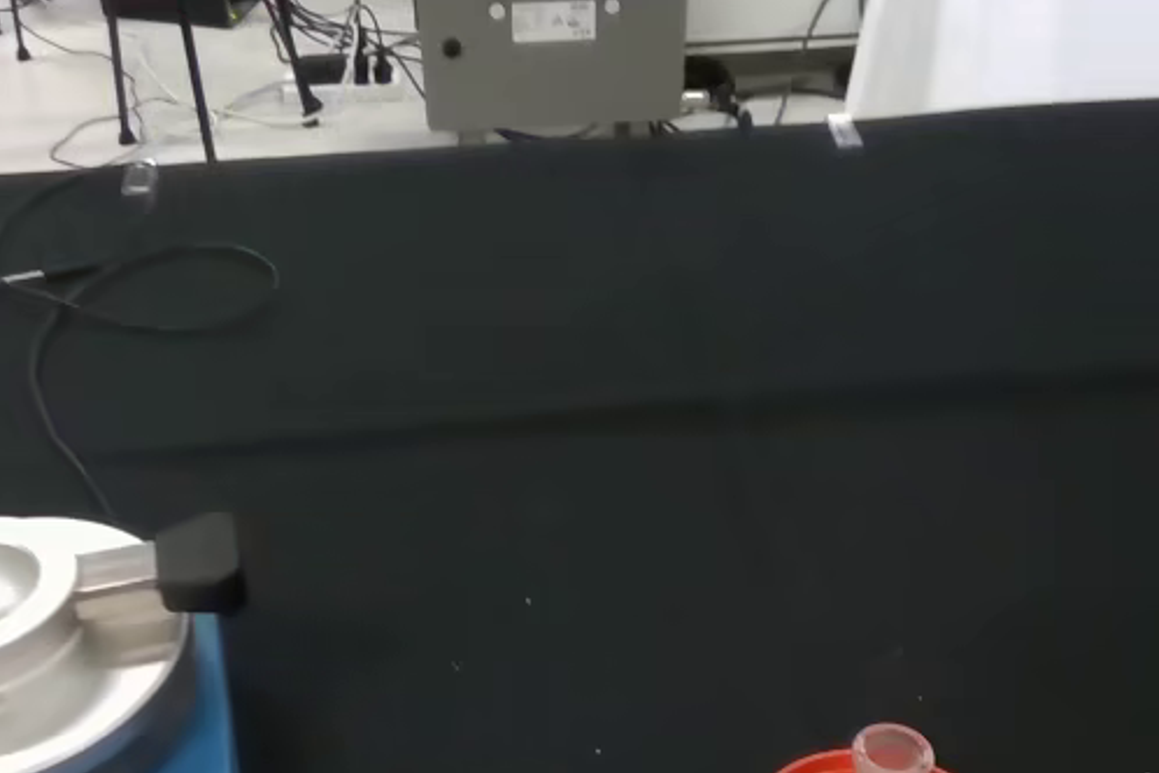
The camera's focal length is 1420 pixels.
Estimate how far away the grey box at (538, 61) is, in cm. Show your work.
Actual size: about 41.8 cm
Opposite edges: (424, 61), (683, 61)
Size in pixels = 683 - 424 = 259 px
Distance from the camera = focal length * actual size / size in pixels = 1420 * 41.8 / 259 = 229.2 cm
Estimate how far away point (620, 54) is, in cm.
231.4
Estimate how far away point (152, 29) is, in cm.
308.1
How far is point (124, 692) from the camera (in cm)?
50.2
